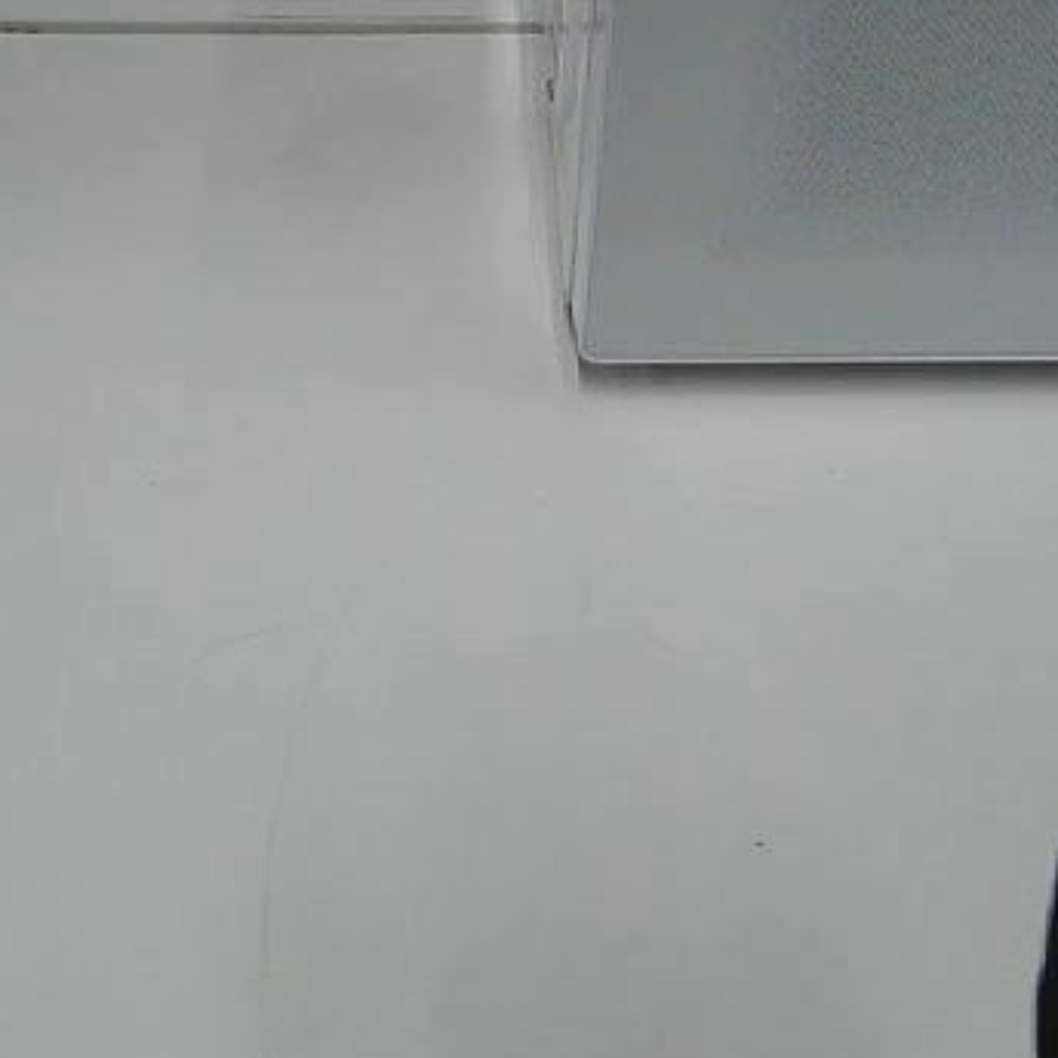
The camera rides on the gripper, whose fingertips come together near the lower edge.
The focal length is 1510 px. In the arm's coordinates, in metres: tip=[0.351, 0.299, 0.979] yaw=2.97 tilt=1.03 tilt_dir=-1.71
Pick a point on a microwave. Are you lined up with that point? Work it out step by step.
Microwave: at (841, 167)
Going straight down, the gripper lands: below the image
Offset right in the image ≈ 0.117 m
Offset up in the image ≈ 0.360 m
Image right, in the arm's axes = (cos(yaw), sin(yaw)) = (cos(2.97), sin(2.97)) = (-0.985, 0.171)
Image up, in the arm's axes = (-sin(yaw), cos(yaw)) = (-0.171, -0.985)
Move = offset right · image right + offset up · image up = 0.117 · (-0.985, 0.171) + 0.360 · (-0.171, -0.985) = (-0.177, -0.335) m
Goal = tip + move = (0.351, 0.299) + (-0.177, -0.335) = (0.174, -0.036) m
Length of the move = √((-0.177)² + (-0.335)²) = 0.379 m
Lined up (within 0.02 m)? 0.379 ≥ 0.02, so no
